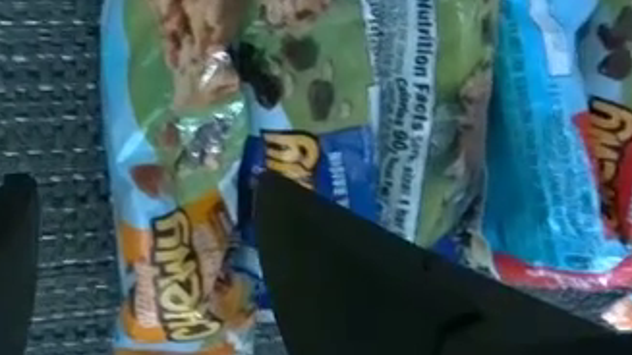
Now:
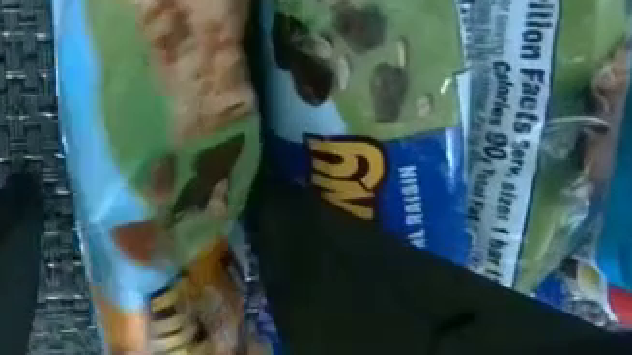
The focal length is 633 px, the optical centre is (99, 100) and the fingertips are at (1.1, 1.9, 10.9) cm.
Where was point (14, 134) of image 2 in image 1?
[44, 132]
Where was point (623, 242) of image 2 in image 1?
[499, 217]
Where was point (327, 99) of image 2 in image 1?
[277, 104]
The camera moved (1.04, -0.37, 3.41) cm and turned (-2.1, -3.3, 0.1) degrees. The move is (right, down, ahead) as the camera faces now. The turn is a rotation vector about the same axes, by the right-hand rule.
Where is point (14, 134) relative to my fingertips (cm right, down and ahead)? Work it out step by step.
In image 1: (44, 132)
Lens distortion: small
With the camera's turn undone = (44, 132) rotated by (2.1, 3.3, -0.1) degrees = (81, 109)
Disparity in x = 81 - 14 = 67 px
Pixels from centre = 81 - 99 = -18 px
Depth = (focal length * move right - pixels from centre * move ahead) / disparity = (633 * 1.04 - (-18) * 3.41) / 67 = (658.32 - (-61.38)) / 67 = 719.7 / 67 = 10.7 cm
Right of the camera = (x - centre x) * depth / focal length = (14 - 99) * 10.7 / 633 = -1.4 cm
Down from the camera = (y - centre y) * depth / focal length = (134 - 100) * 10.7 / 633 = 0.6 cm
From the fingertips = (right, down, depth) - fingertips = (-1.4, 0.6, 10.7) - (1.1, 1.9, 10.9) = (-2.5, -1.3, -0.2) cm
If I closed now, would that point be between the fingertips? maybe
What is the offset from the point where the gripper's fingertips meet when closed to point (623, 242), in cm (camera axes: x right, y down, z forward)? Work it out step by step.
In image 1: (499, 217)
Lens distortion: small
With the camera's turn undone = (499, 217) rotated by (2.1, 3.3, -0.1) degrees = (549, 197)
Disparity in x = 549 - 623 = -74 px
Pixels from centre = 549 - 99 = 450 px
Depth = (focal length * move right - pixels from centre * move ahead) / disparity = (633 * 1.04 - 450 * 3.41) / (-74) = (658.32 - 1534.5) / (-74) = -876.18 / (-74) = 11.8 cm
Right of the camera = (x - centre x) * depth / focal length = (623 - 99) * 11.8 / 633 = 9.8 cm
Down from the camera = (y - centre y) * depth / focal length = (242 - 100) * 11.8 / 633 = 2.6 cm
From the fingertips = (right, down, depth) - fingertips = (9.8, 2.6, 11.8) - (1.1, 1.9, 10.9) = (8.7, 0.7, 0.9) cm
If I closed now, would that point be between the fingertips? no
